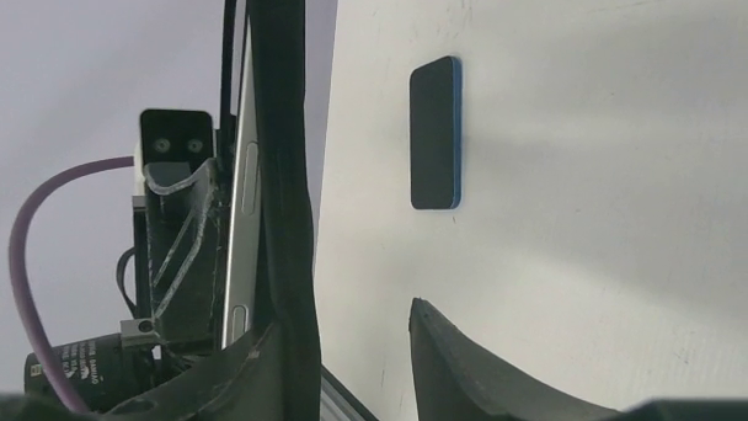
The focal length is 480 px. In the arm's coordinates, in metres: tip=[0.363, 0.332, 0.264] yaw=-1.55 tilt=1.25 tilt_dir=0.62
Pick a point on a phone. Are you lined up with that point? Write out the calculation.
Phone: pixel (434, 83)
Where the gripper would land if it went straight down: (725, 284)
Offset right in the picture ≈ -0.234 m
Offset up in the picture ≈ 0.188 m
Picture right, in the arm's axes = (cos(yaw), sin(yaw)) = (cos(-1.55), sin(-1.55)) = (0.021, -1.000)
Picture up, in the arm's axes = (-sin(yaw), cos(yaw)) = (1.000, 0.021)
Move = offset right · picture right + offset up · picture up = -0.234 · (0.021, -1.000) + 0.188 · (1.000, 0.021) = (0.183, 0.238) m
Target = tip + move = (0.363, 0.332) + (0.183, 0.238) = (0.546, 0.570) m
Length of the move = √(0.183² + 0.238²) = 0.300 m
Lined up (within 0.02 m)? 0.300 ≥ 0.02, so no
